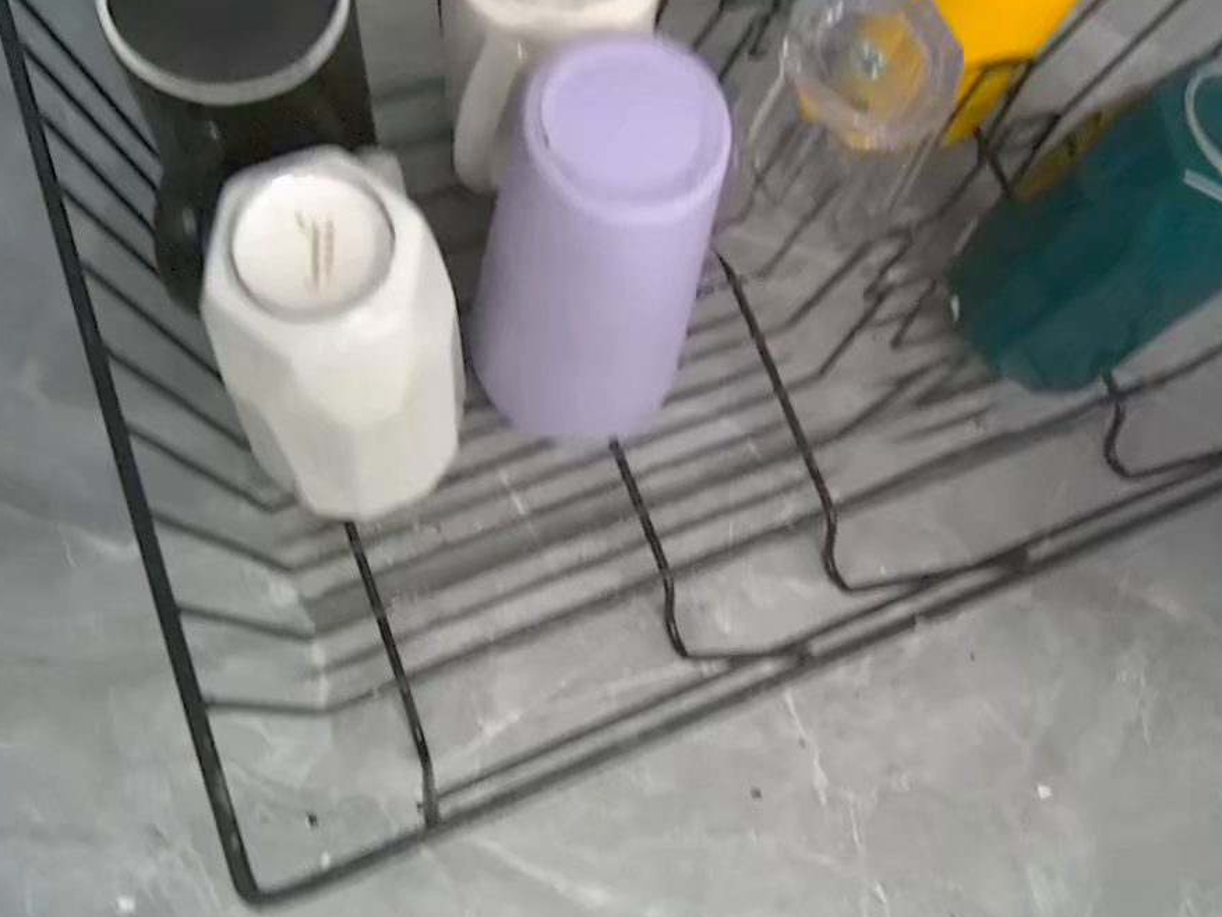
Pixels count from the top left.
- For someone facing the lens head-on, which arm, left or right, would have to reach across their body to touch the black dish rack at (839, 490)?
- Right
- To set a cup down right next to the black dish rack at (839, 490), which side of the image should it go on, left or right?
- Right
